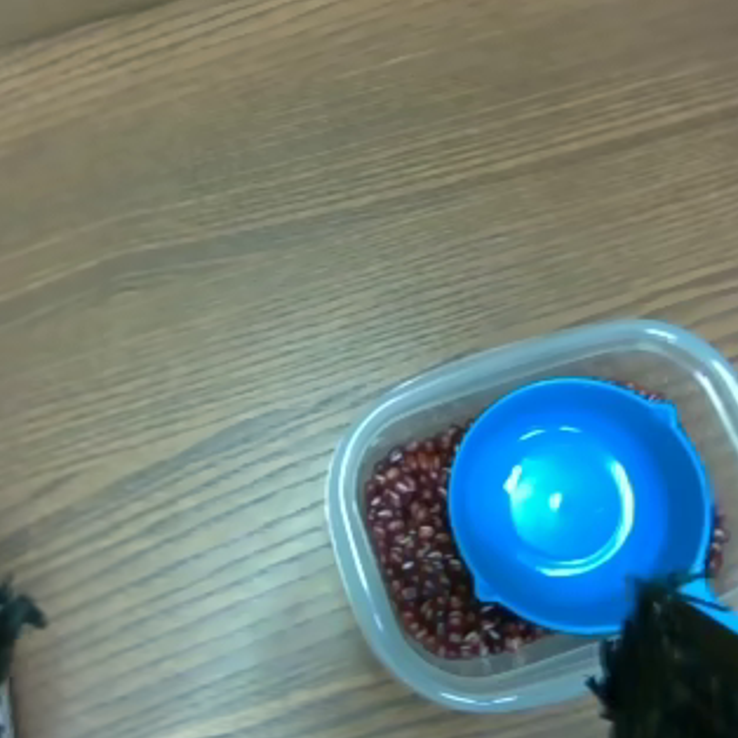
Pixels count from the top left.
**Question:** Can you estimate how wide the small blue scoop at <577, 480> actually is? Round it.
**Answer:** 0.09 meters wide.

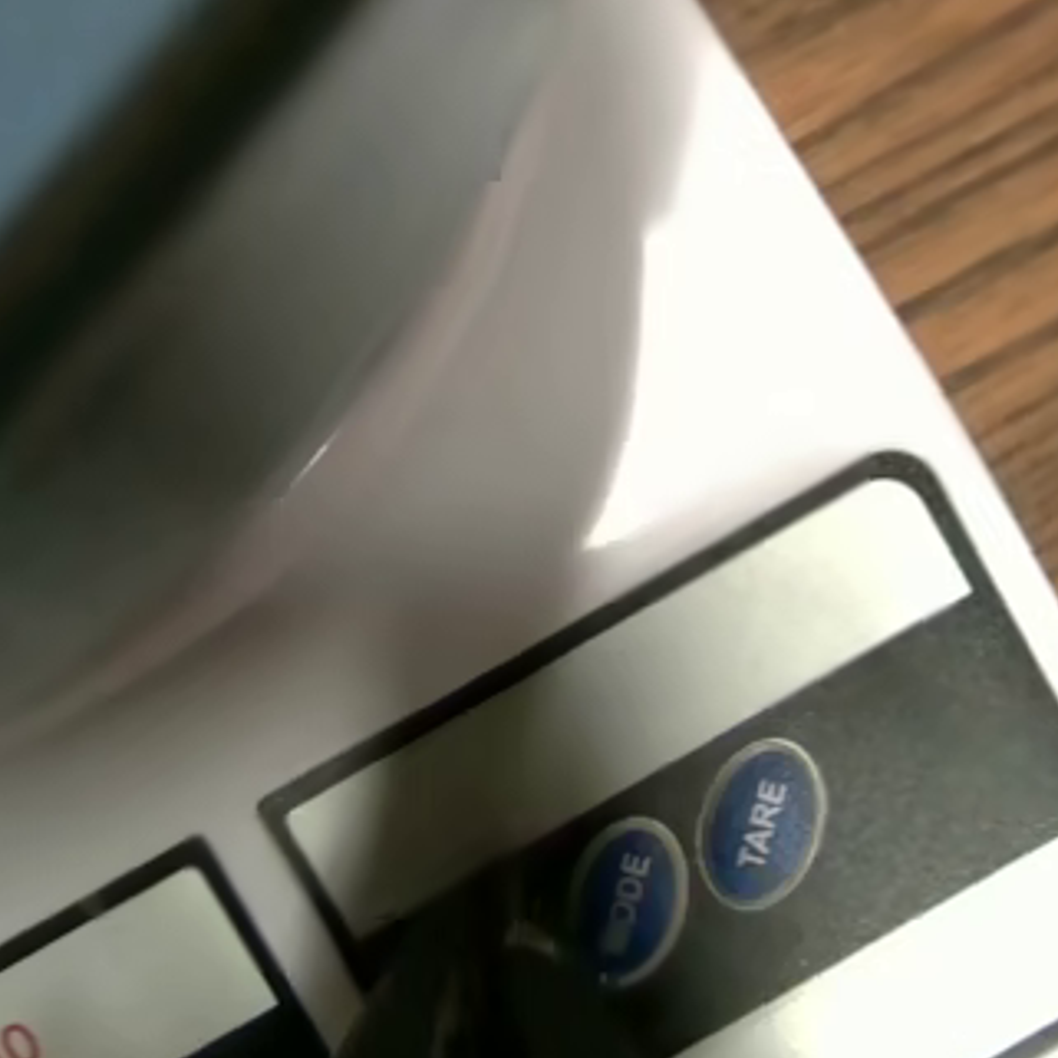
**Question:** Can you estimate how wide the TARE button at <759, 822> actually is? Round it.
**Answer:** 0.01 meters wide.

